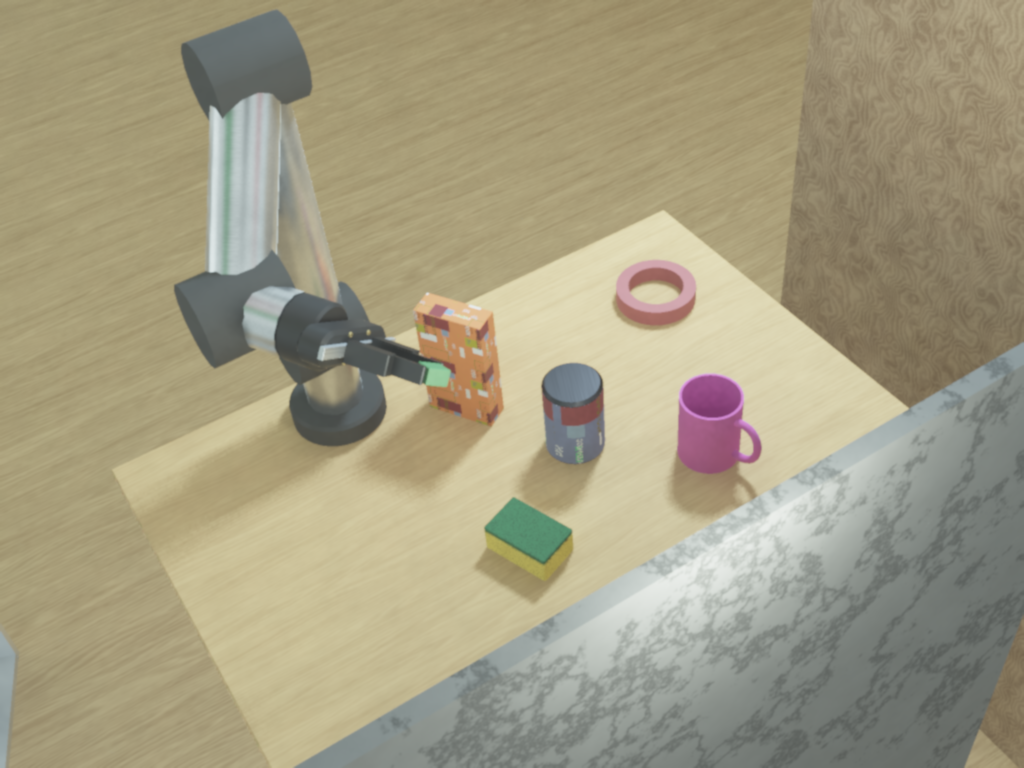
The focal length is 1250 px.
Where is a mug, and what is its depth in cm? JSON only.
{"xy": [713, 435], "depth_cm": 145.4}
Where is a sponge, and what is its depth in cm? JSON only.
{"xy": [529, 538], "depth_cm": 140.8}
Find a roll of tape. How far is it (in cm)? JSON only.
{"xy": [656, 310], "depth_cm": 167.8}
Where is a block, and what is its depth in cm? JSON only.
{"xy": [435, 374], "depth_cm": 118.2}
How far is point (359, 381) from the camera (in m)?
1.571
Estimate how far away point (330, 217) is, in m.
3.452
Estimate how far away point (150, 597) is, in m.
2.591
